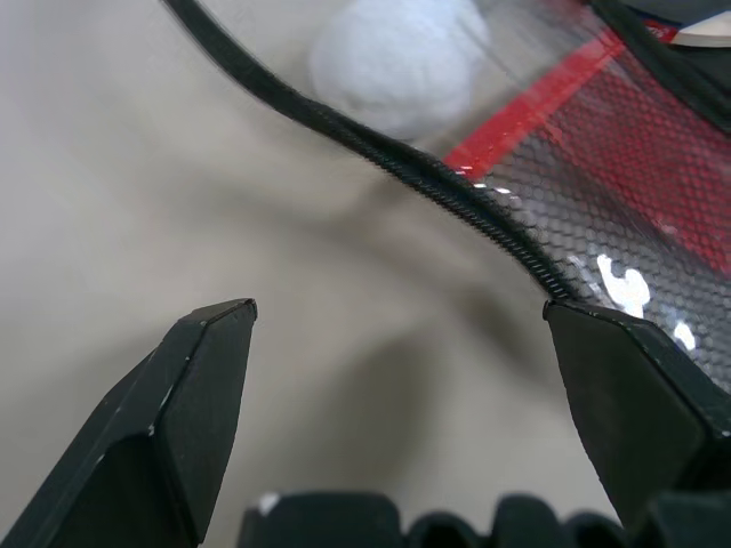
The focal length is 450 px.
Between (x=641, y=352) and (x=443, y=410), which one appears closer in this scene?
(x=641, y=352)

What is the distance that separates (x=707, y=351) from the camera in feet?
0.412

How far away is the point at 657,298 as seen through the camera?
5.12 inches

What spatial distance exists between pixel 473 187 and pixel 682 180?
0.299 feet

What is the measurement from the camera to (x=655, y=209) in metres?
0.143

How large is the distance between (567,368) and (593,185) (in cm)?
7.5

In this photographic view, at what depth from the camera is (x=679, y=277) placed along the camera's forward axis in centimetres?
13.4

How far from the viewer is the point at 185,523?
0.064m

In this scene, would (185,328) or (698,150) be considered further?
(698,150)

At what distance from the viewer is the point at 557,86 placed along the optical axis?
154mm

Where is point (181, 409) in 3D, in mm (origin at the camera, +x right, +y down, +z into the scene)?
(-26, 19, 63)

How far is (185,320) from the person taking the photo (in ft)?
0.259

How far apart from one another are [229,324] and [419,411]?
6.3cm

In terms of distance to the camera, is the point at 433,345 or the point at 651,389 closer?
the point at 651,389

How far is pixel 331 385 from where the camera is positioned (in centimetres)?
12.4

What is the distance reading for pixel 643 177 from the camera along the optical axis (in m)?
0.147

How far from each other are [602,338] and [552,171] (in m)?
0.075

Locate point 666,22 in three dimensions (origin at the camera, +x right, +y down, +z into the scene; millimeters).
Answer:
(126, -107, 185)

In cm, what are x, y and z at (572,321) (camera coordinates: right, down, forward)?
(4.3, 0.9, 9.2)
